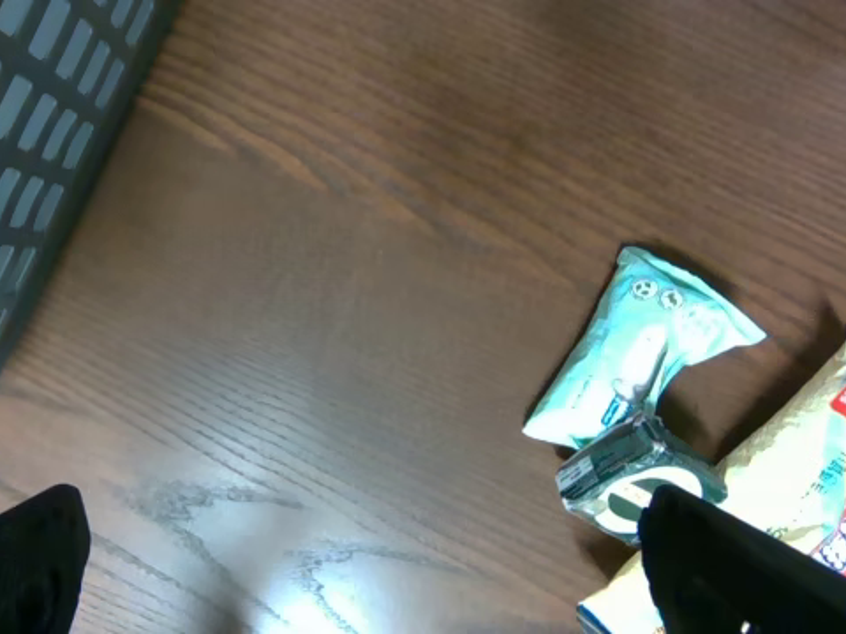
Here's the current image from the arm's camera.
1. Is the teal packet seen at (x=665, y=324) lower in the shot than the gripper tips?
No.
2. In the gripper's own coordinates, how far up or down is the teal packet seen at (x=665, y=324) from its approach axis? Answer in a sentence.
For the arm to point straight at the teal packet seen at (x=665, y=324), its up/down shift in the tool frame is 67 mm down.
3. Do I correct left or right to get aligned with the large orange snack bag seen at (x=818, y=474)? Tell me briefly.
Confirmed: right.
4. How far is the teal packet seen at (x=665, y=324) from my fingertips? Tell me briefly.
About 275 mm.
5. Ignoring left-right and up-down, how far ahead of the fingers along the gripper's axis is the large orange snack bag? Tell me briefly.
About 155 mm, forward only.
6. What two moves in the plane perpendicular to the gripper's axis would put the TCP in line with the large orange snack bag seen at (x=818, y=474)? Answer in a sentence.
It's 236 mm right and 127 mm down in the gripper's frame.
